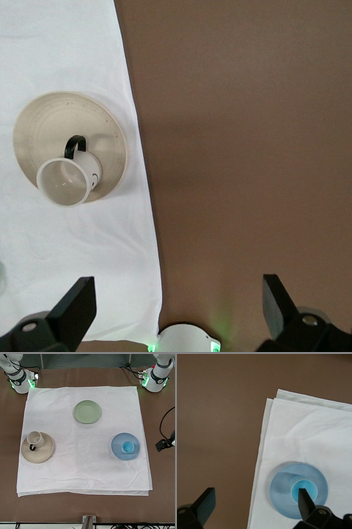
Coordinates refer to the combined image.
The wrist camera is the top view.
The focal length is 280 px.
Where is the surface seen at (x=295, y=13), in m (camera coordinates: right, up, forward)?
(0.212, 0.288, 0.484)

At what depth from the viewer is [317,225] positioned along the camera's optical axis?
59.9cm

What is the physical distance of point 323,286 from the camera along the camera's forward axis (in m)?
0.643

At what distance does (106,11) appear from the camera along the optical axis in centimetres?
51.8

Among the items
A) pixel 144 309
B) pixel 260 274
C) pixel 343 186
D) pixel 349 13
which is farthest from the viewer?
pixel 144 309

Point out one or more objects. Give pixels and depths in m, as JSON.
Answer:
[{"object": "plate", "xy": [108, 126], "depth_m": 0.575}, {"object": "mug", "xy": [69, 181], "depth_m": 0.605}]

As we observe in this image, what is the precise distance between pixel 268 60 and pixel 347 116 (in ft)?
0.622

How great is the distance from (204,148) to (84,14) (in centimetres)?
32.9

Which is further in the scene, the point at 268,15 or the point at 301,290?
the point at 301,290

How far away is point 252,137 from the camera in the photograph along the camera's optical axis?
55.8 centimetres

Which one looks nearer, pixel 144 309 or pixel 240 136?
pixel 240 136

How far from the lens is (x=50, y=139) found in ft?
1.961

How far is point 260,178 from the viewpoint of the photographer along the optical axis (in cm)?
58.1

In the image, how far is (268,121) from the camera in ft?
1.788

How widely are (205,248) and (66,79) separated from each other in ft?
1.500

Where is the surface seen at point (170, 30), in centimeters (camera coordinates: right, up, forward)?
(-0.9, 26.5, 51.6)

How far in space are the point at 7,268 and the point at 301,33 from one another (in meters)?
0.823

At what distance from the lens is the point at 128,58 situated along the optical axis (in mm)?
539
